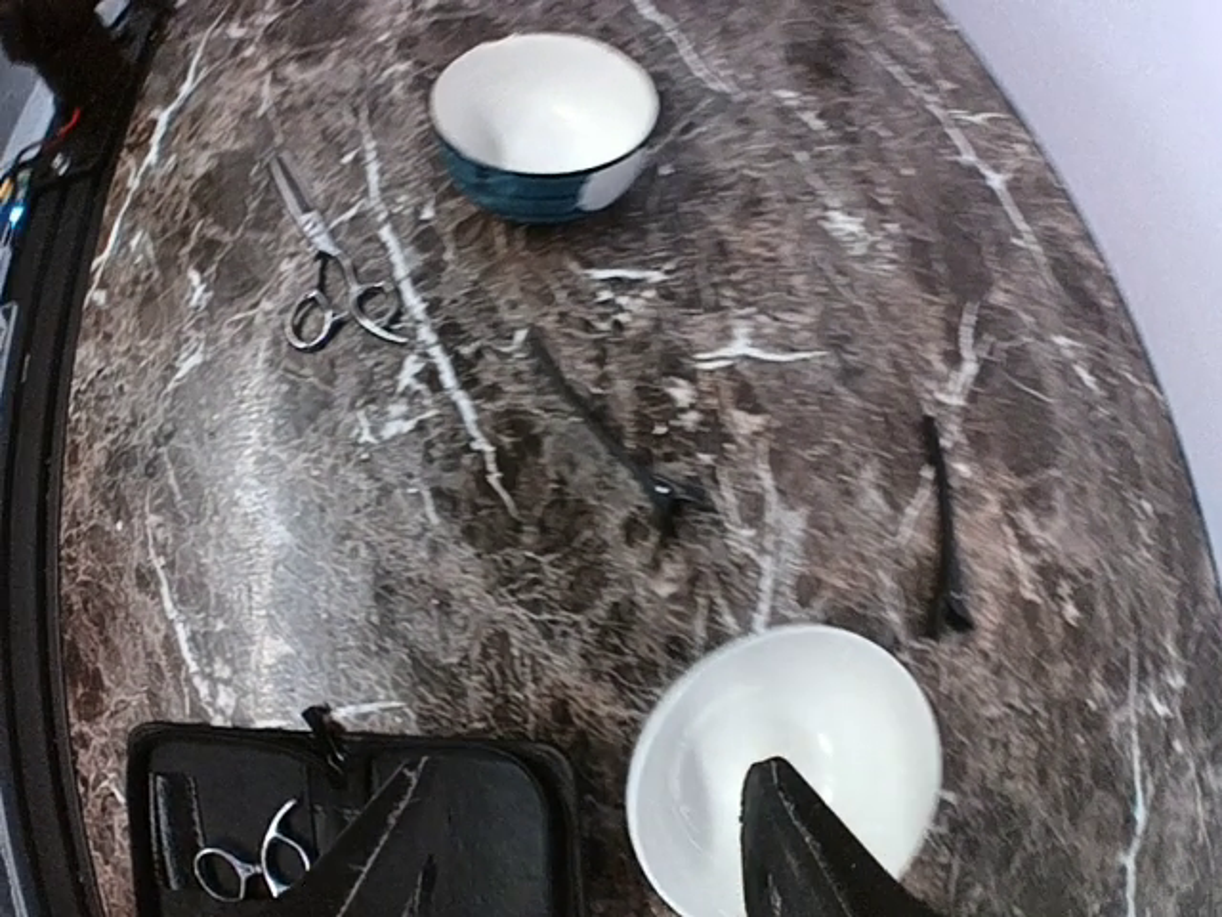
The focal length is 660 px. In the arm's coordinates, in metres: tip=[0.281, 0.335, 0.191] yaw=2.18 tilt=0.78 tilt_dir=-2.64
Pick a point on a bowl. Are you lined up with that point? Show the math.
Bowl: pixel (812, 696)
Going straight down, the gripper lands at: (550, 718)
Gap right in the image ≈ 0.101 m
Gap up in the image ≈ 0.008 m
Image right, in the arm's axes = (cos(yaw), sin(yaw)) = (cos(2.18), sin(2.18)) = (-0.572, 0.820)
Image up, in the arm's axes = (-sin(yaw), cos(yaw)) = (-0.820, -0.572)
Move = gap right × image right + gap up × image up = 0.101 × (-0.572, 0.820) + 0.008 × (-0.820, -0.572) = (-0.064, 0.078) m
New position = tip + move = (0.281, 0.335) + (-0.064, 0.078) = (0.217, 0.413) m
Length of the move = √((-0.064)² + 0.078²) = 0.101 m
Lined up (within 0.02 m)? 0.101 ≥ 0.02, so no
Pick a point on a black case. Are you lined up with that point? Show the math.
Black case: pixel (499, 839)
Going straight down, the gripper lands at: (550, 718)
Gap right in the image ≈ -0.020 m
Gap up in the image ≈ -0.045 m
Image right, in the arm's axes = (cos(yaw), sin(yaw)) = (cos(2.18), sin(2.18)) = (-0.572, 0.820)
Image up, in the arm's axes = (-sin(yaw), cos(yaw)) = (-0.820, -0.572)
Move = gap right × image right + gap up × image up = -0.020 × (-0.572, 0.820) + (-0.045) × (-0.820, -0.572) = (0.048, 0.009) m
New position = tip + move = (0.281, 0.335) + (0.048, 0.009) = (0.329, 0.344) m
Length of the move = √(0.048² + 0.009²) = 0.049 m
Lined up (within 0.02 m)? 0.049 ≥ 0.02, so no
